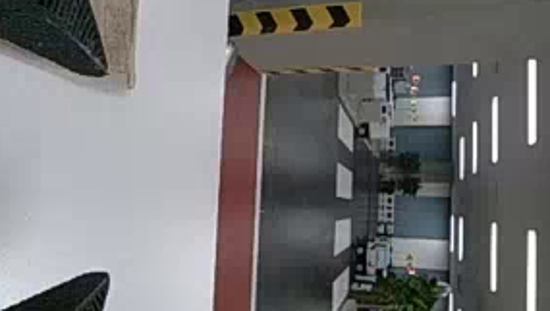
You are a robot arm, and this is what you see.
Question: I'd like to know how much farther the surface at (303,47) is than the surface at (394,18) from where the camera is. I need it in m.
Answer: 0.43 meters

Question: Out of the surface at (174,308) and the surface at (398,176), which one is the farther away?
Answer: The surface at (398,176)

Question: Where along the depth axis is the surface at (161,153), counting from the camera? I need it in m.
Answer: 0.39 meters

